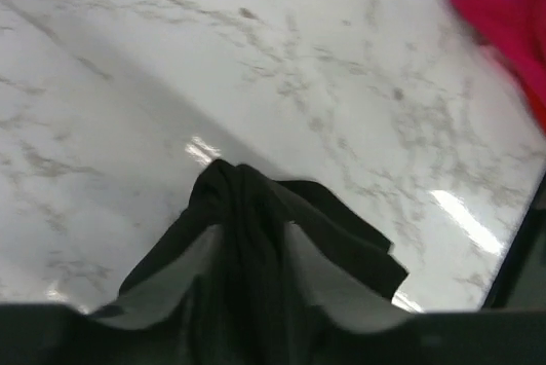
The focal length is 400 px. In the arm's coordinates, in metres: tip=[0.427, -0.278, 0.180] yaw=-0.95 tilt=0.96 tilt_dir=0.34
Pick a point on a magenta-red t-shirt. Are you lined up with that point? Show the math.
Magenta-red t-shirt: at (528, 7)
Spot straight below the gripper: (172, 214)
Offset right in the image ≈ 0.326 m
Offset up in the image ≈ 0.191 m
Image right, in the arm's axes = (cos(yaw), sin(yaw)) = (cos(-0.95), sin(-0.95)) = (0.582, -0.813)
Image up, in the arm's axes = (-sin(yaw), cos(yaw)) = (0.813, 0.582)
Move = offset right × image right + offset up × image up = 0.326 × (0.582, -0.813) + 0.191 × (0.813, 0.582) = (0.345, -0.154) m
Goal = tip + move = (0.427, -0.278) + (0.345, -0.154) = (0.772, -0.432) m
Distance to move = √(0.345² + (-0.154)²) = 0.378 m
Lined up (within 0.02 m)? 0.378 ≥ 0.02, so no
